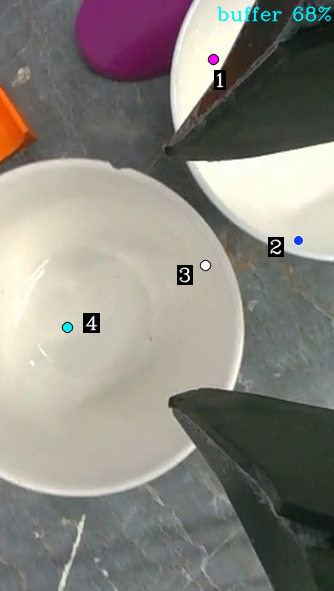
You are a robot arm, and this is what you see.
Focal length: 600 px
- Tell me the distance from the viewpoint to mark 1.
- roughly 0.206 m
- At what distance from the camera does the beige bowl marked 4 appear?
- roughly 0.258 m
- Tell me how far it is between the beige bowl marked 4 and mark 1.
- roughly 0.124 m
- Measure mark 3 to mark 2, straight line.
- roughly 0.033 m
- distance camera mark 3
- roughly 0.212 m
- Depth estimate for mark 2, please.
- roughly 0.211 m
